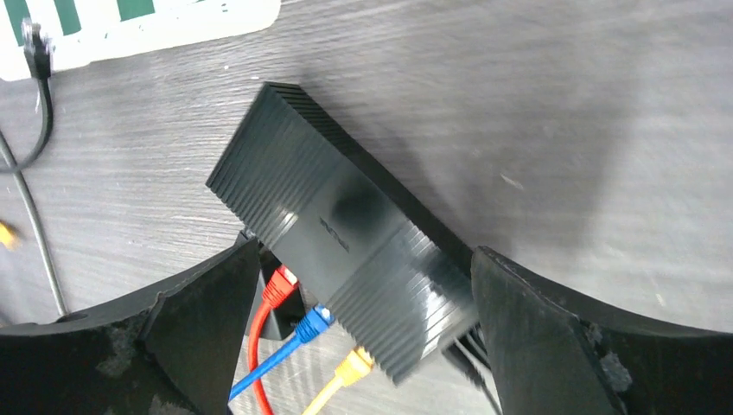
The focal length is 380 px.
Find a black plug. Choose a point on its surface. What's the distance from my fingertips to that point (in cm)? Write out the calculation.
Where the fingertips would meet: at (360, 251), depth ≈ 14.9 cm
Black plug: at (36, 47), depth ≈ 28.0 cm
Ahead = object depth - fingertip depth = 28.0 - 14.9 = 13.1 cm
Right of the fingertips ≈ -24.7 cm
Down from the fingertips ≈ -13.8 cm
Distance = √(ahead² + right² + down²) = √(13.1² + (-24.7)² + (-13.8)²) = 31.2 cm
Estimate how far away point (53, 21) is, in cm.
27.2
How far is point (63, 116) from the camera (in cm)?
30.9
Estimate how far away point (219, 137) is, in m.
0.23
